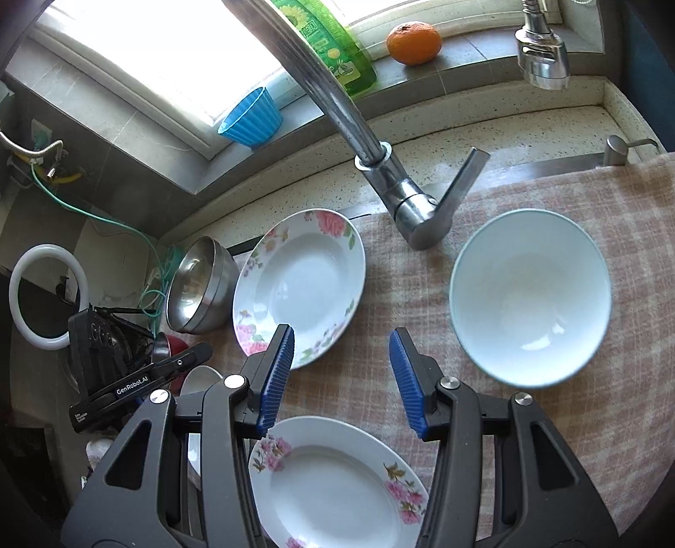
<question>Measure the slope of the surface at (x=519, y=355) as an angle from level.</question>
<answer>57 degrees.</answer>
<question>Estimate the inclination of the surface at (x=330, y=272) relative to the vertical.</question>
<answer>88 degrees.</answer>
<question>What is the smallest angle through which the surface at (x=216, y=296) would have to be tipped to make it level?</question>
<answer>80 degrees.</answer>
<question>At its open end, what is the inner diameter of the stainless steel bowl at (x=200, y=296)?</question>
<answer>0.137 m.</answer>
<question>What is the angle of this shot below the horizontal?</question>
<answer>52 degrees.</answer>
